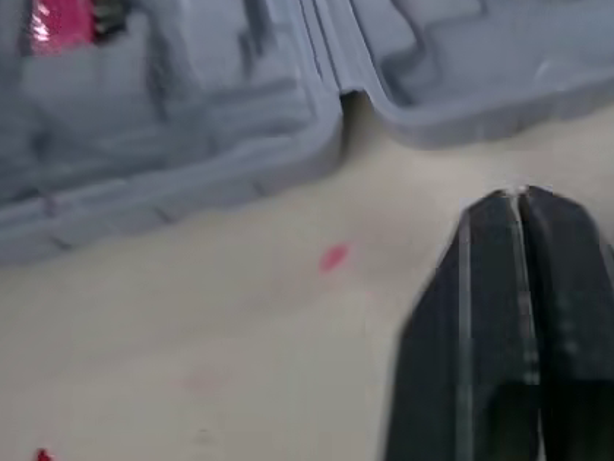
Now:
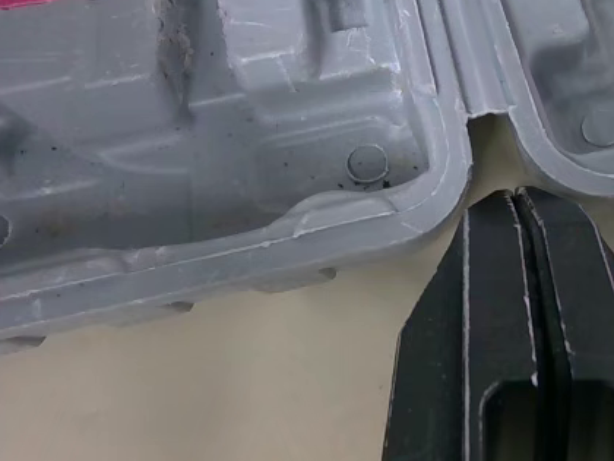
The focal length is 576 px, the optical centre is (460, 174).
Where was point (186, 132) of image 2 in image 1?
[164, 125]
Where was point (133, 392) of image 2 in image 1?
[129, 278]
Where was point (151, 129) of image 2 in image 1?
[138, 124]
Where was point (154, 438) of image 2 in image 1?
[143, 304]
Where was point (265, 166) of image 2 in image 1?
[215, 139]
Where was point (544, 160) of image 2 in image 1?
[384, 110]
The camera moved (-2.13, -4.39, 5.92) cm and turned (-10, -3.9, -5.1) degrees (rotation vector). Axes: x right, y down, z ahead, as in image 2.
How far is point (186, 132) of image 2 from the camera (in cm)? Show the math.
Match in image 1: (164, 125)
Lens distortion: small
Corrected for the turn = (164, 125) rotated by (10, 3.9, 5.1) degrees = (213, 0)
Parallax in y = 0 - 132 = -132 px
Pixels from centre = 0 - 174 = -174 px
Depth = (focal length * move down - pixels from centre * move ahead) / parallax = (576 * (-4.39) - (-174) * 5.92) / (-132) = (-2528.64 - (-1030.08)) / (-132) = -1498.56 / (-132) = 11.4 cm
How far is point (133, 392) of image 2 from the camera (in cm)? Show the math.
Match in image 1: (129, 278)
Lens distortion: small
Corrected for the turn = (129, 278) rotated by (10, 3.9, 5.1) degrees = (180, 148)
Parallax in y = 148 - 392 = -244 px
Pixels from centre = 148 - 174 = -26 px
Depth = (focal length * move down - pixels from centre * move ahead) / parallax = (576 * (-4.39) - (-26) * 5.92) / (-244) = (-2528.64 - (-153.92)) / (-244) = -2374.72 / (-244) = 9.7 cm
